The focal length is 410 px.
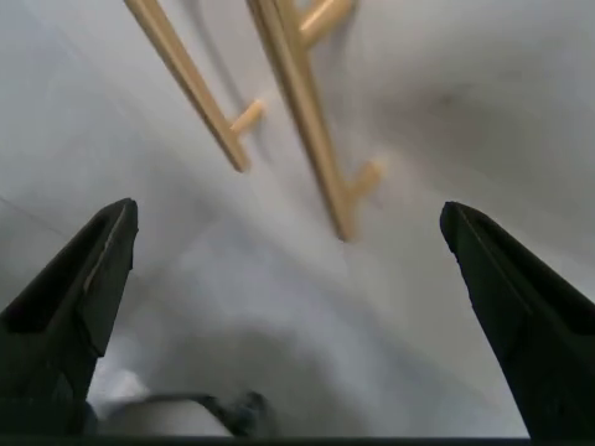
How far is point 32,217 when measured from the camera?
1.931 ft

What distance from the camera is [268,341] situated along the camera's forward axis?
76.8 cm

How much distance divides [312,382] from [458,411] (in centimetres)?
23.3

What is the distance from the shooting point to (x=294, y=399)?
0.715 meters

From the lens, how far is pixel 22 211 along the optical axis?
0.572 metres

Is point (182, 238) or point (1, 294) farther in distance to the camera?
point (182, 238)

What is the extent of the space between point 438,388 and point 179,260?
559 millimetres

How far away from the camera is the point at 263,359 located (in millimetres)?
756

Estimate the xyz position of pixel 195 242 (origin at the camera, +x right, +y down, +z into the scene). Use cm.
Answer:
(-22.8, 4.3, 89.0)

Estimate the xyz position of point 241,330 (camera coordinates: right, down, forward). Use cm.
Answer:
(-11.1, 21.0, 78.9)

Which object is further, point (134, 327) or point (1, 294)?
point (134, 327)

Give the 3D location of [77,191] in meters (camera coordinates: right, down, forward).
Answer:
(-0.352, -0.051, 0.622)

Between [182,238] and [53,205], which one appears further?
[182,238]

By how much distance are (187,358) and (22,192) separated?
0.434 m

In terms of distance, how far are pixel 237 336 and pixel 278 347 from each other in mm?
87

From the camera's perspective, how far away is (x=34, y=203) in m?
0.580

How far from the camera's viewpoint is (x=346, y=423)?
0.682m

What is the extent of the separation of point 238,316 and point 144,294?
0.719ft

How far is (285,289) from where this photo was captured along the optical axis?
80.0 cm

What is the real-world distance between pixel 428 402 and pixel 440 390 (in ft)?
0.088

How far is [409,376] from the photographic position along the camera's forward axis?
2.267 ft
